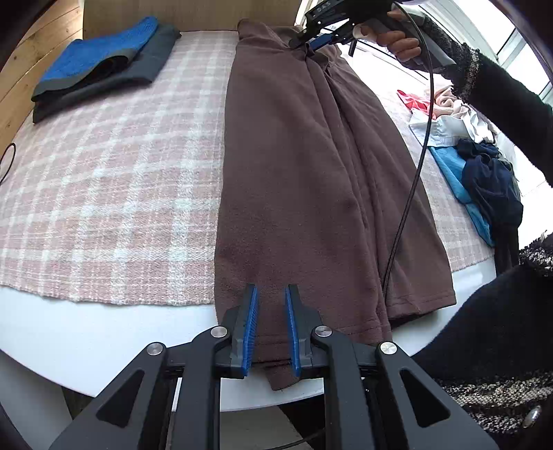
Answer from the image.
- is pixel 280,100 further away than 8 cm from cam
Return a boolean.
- True
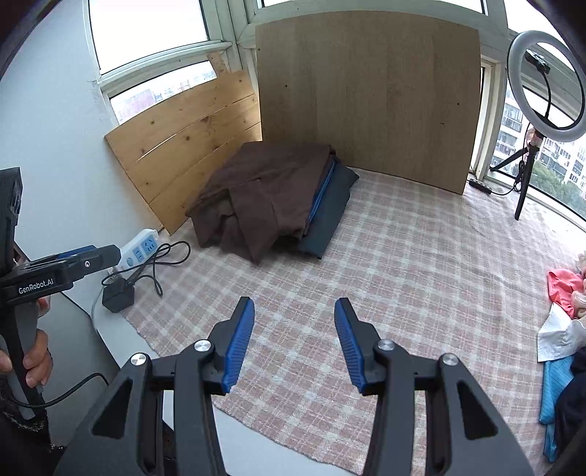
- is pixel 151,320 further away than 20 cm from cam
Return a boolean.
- True
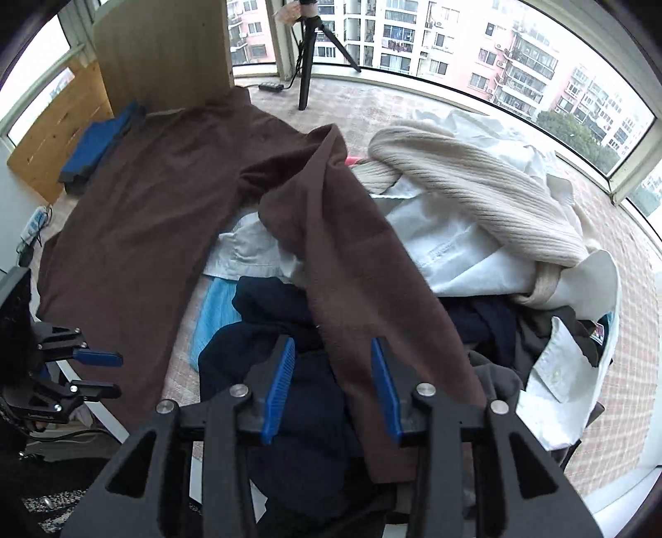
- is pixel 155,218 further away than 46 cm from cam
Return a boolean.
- False
